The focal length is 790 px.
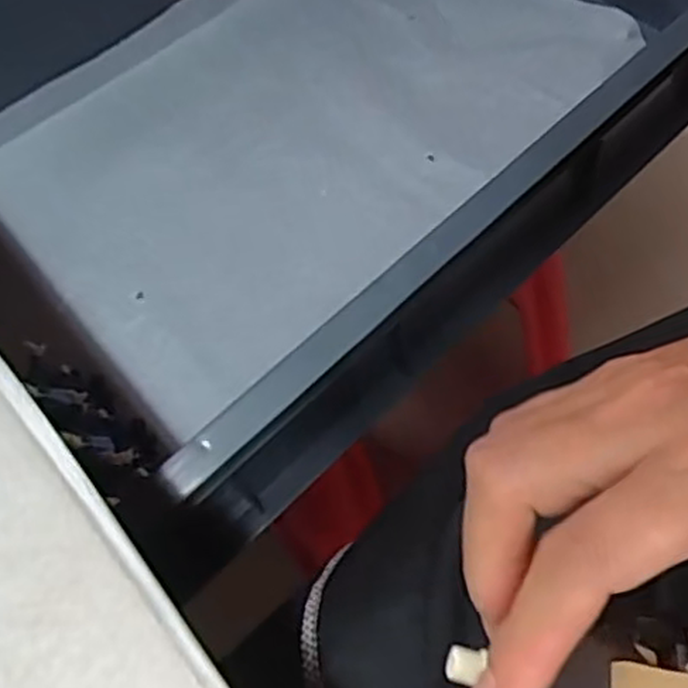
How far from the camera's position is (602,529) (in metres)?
0.155

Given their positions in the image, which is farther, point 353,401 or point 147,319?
point 147,319

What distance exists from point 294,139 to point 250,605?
404 millimetres

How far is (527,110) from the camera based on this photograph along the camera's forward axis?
58.8 centimetres

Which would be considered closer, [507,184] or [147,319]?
[507,184]

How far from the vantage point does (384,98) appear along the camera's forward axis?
24.00 inches

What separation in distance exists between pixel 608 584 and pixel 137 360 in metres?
0.430

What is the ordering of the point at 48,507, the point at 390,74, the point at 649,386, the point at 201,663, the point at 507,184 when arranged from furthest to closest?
the point at 390,74 > the point at 507,184 > the point at 48,507 > the point at 201,663 > the point at 649,386

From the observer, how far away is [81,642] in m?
0.217

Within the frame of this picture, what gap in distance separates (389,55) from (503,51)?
93 millimetres

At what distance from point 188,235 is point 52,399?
15.4 cm

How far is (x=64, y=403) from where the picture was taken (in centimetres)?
48.9

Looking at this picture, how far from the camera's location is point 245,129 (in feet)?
2.015

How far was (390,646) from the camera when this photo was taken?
319mm

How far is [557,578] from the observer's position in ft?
0.508

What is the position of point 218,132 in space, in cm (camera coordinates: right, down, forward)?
(-9.4, -16.3, 61.5)

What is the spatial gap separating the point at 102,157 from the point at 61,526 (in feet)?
1.452

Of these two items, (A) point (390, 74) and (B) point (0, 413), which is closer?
(B) point (0, 413)

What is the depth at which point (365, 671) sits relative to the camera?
0.322m

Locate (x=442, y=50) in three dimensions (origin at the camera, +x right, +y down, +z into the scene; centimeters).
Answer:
(8.1, -24.0, 62.9)

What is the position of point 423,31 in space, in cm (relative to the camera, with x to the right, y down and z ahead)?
(6.7, -26.0, 64.2)

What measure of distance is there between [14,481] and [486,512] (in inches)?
5.65

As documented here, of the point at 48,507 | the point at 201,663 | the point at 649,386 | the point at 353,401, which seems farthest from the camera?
the point at 353,401
